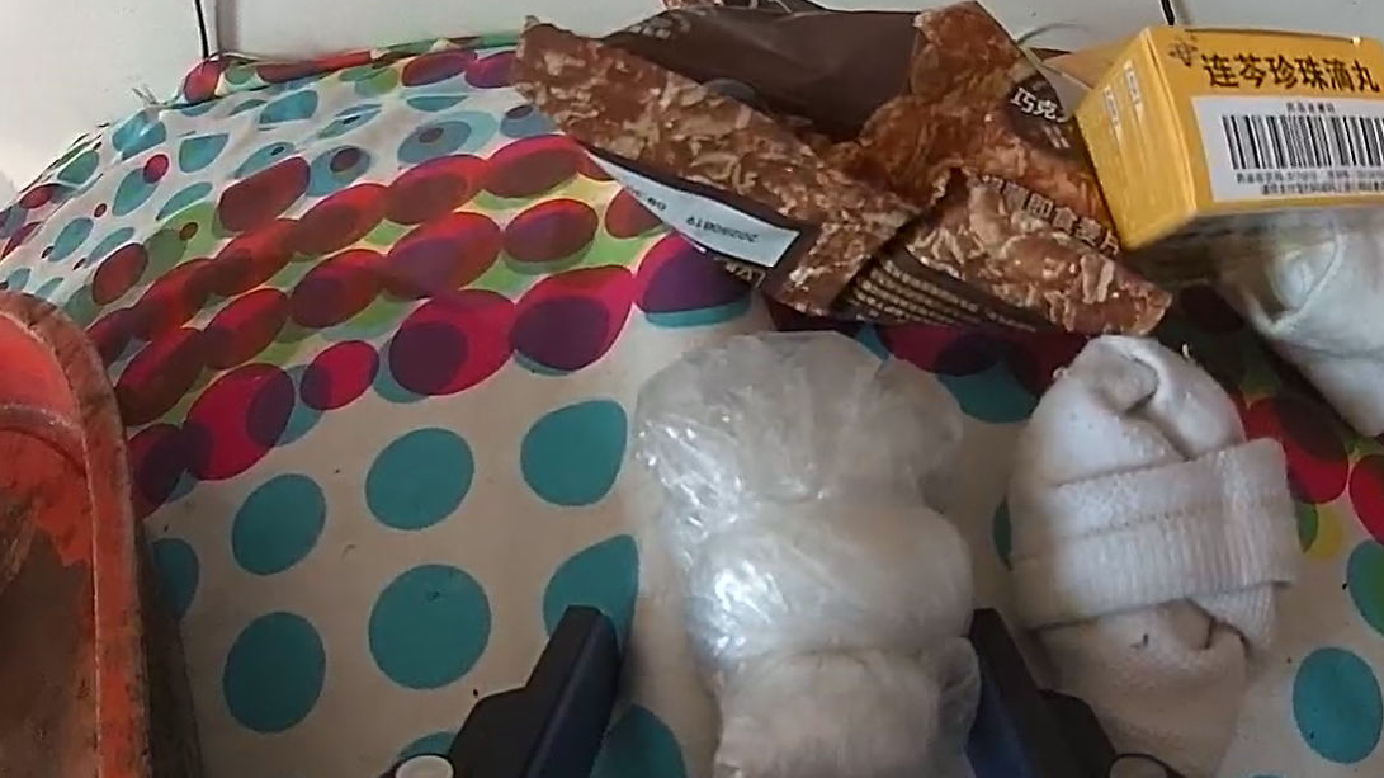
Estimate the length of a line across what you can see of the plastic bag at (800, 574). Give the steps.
Real size ≈ 3.8 cm
Opposite edges: (686, 601), (961, 537)
Apparent size = √((961 − 686)² + (601 − 537)²) = 282 px
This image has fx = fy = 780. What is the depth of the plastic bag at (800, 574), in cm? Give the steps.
Distance from the camera = focal length × real size ÷ apparent size = 780 × 3.8 ÷ 282 = 10.5 cm
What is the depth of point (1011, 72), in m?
0.128
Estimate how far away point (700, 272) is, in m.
0.165
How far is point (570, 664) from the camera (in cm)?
9.6
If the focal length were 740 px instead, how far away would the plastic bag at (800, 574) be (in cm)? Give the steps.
Distance from the camera = focal length × real size ÷ apparent size = 740 × 3.8 ÷ 282 = 10.0 cm
